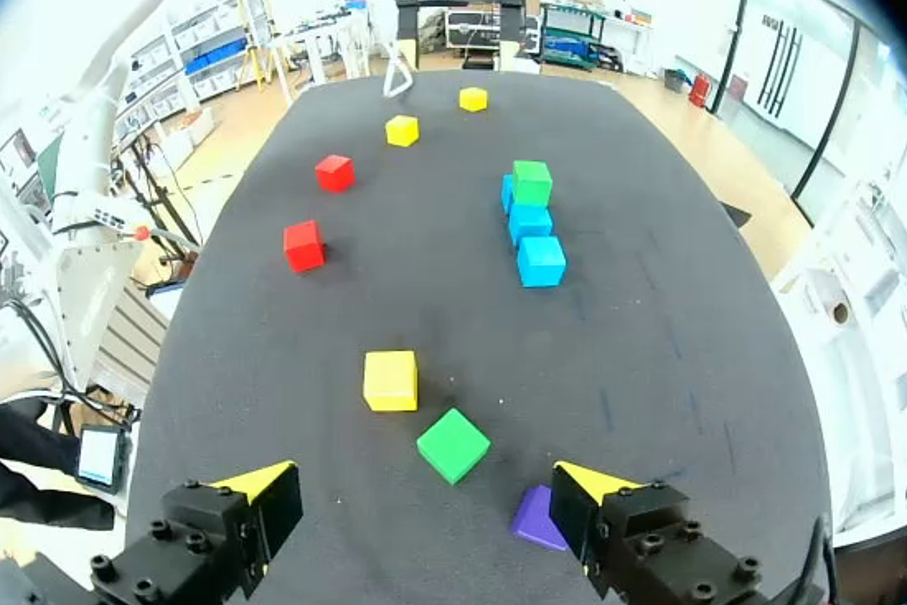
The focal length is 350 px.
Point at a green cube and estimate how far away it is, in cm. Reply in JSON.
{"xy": [452, 444], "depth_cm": 18.7}
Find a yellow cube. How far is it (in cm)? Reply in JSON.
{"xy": [393, 381], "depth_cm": 20.7}
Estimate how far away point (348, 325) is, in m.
0.263
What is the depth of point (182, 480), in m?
0.202
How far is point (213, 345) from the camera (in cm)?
26.0
